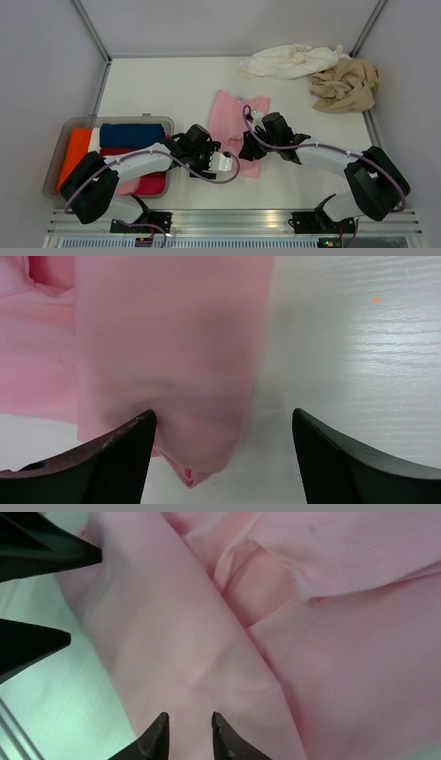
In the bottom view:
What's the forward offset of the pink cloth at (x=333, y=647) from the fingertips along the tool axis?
about 0.032 meters
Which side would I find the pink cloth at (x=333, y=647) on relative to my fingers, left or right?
right
